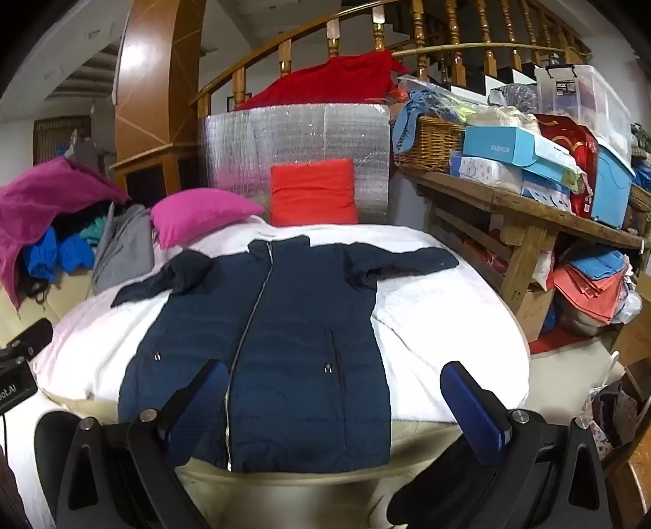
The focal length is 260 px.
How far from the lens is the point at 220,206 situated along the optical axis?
88.2 cm

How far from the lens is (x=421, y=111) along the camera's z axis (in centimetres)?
82.0

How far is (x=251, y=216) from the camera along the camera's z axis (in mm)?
1071

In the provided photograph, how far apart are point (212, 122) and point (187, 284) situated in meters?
1.06

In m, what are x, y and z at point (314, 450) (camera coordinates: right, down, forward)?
(-0.018, 0.265, 0.296)

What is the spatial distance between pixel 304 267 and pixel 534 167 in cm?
73.7

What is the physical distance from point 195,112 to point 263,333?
147.5 cm

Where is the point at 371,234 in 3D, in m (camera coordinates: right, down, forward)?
(0.181, -0.117, 0.988)

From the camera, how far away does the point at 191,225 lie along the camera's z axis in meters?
0.81

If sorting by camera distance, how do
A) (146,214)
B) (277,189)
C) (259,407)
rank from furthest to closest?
1. (277,189)
2. (146,214)
3. (259,407)

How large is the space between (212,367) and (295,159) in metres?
1.36

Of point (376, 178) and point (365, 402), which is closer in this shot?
point (365, 402)

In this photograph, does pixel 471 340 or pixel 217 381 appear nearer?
pixel 217 381

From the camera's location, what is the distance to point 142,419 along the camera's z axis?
0.06 m

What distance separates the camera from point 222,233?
93.4cm

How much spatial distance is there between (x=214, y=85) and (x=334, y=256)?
1295 millimetres

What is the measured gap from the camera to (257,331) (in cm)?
45.6

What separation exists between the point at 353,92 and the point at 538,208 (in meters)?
1.07

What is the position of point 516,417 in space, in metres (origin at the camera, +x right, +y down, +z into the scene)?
(0.069, 0.053, 0.060)

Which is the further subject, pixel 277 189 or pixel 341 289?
pixel 277 189

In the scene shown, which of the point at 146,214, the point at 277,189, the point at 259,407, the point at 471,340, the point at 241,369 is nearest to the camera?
the point at 259,407

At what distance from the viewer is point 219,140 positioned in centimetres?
121.7

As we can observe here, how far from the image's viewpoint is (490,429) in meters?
0.06
